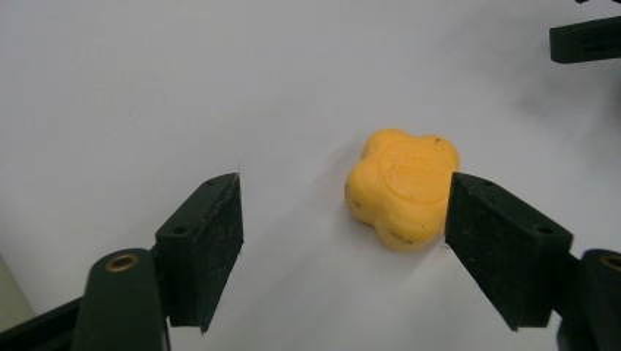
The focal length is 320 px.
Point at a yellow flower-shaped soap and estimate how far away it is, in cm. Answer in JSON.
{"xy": [397, 186], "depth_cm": 15.1}
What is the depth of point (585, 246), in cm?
17.4
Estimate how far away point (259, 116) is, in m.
0.216
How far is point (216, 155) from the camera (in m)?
0.197
